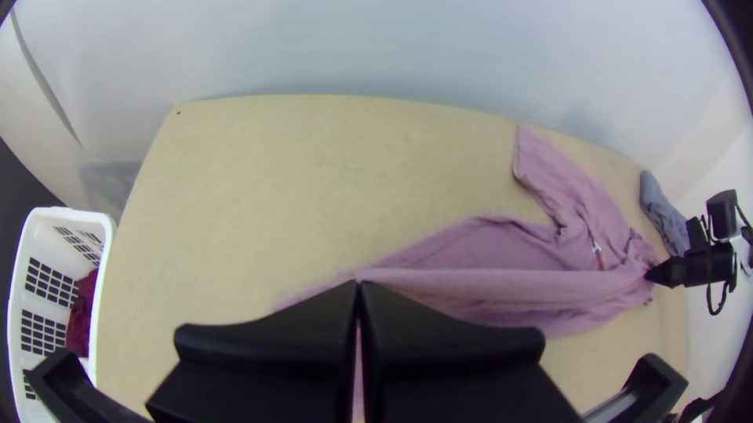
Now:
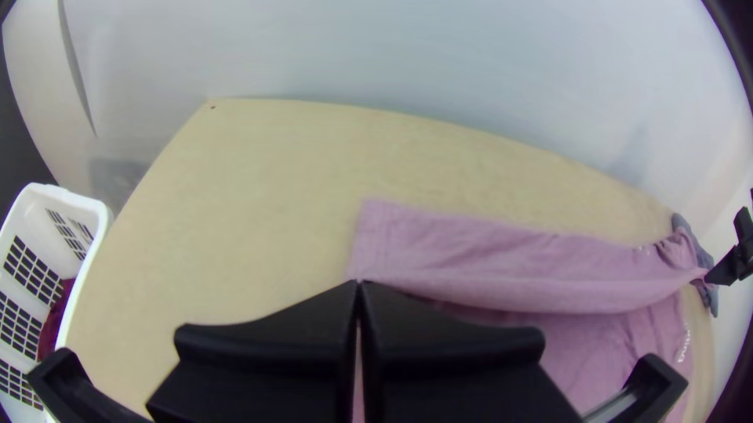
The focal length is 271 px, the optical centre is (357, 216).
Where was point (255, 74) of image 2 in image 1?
[209, 78]
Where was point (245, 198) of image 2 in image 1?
[211, 195]
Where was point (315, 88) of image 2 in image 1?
[262, 82]
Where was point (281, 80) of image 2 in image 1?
[232, 80]
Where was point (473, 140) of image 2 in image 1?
[406, 114]
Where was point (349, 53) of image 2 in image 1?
[286, 50]
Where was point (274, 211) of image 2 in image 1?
[232, 203]
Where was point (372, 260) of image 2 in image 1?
[302, 235]
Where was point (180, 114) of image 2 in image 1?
[154, 119]
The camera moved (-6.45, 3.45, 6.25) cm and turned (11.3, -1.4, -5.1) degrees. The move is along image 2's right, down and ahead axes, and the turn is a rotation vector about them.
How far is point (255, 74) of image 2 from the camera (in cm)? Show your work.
Same point in image 1: (209, 78)
Lens distortion: too large to triangulate
Estimated depth ~ 32.7 cm
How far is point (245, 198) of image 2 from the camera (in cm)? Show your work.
Same point in image 1: (211, 195)
Lens distortion: too large to triangulate
Estimated depth ~ 23.4 cm
